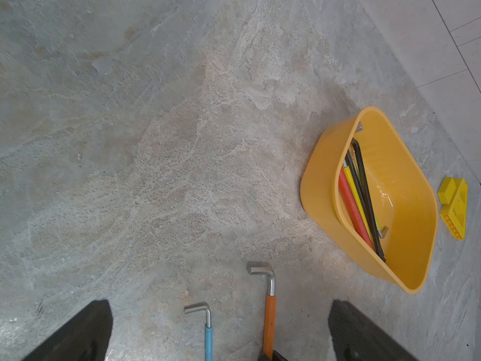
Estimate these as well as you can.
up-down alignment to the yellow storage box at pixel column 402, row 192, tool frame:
down 0.118 m
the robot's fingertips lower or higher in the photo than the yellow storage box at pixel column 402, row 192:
lower
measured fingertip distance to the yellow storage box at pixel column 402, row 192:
0.434 m
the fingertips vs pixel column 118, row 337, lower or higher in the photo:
higher
